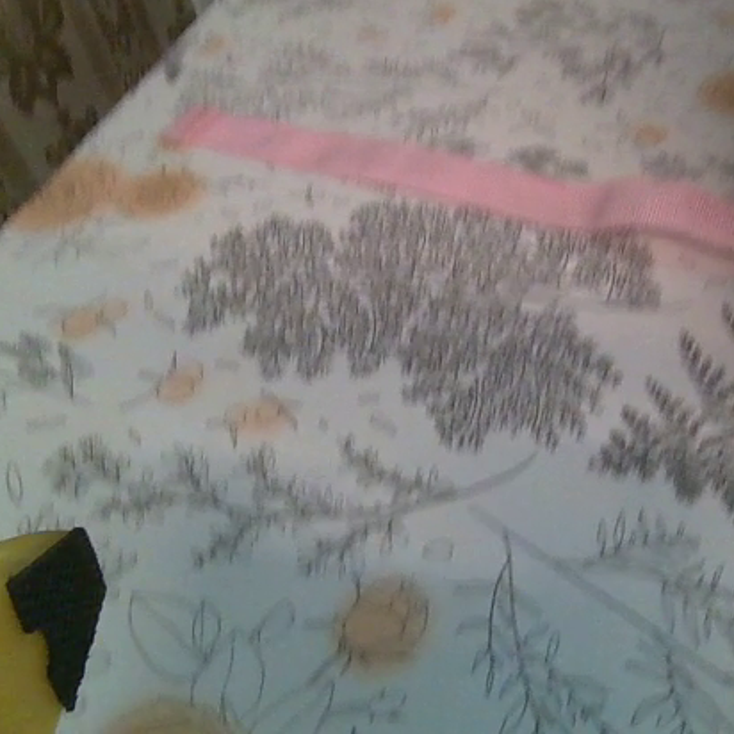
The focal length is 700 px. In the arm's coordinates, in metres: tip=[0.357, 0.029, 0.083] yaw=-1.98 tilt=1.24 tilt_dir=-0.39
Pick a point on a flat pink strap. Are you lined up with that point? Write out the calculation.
Flat pink strap: pixel (453, 182)
Going straight down, the gripper lands at: (455, 709)
Offset right in the image ≈ 0.006 m
Offset up in the image ≈ 0.176 m
Image right, in the arm's axes = (cos(yaw), sin(yaw)) = (cos(-1.98), sin(-1.98)) = (-0.398, -0.917)
Image up, in the arm's axes = (-sin(yaw), cos(yaw)) = (0.917, -0.398)
Move = offset right × image right + offset up × image up = 0.006 × (-0.398, -0.917) + 0.176 × (0.917, -0.398) = (0.159, -0.076) m
Goal = tip + move = (0.357, 0.029) + (0.159, -0.076) = (0.516, -0.047) m
Distance to move = √(0.159² + (-0.076)²) = 0.176 m
Lined up (within 0.02 m)? 0.176 ≥ 0.02, so no
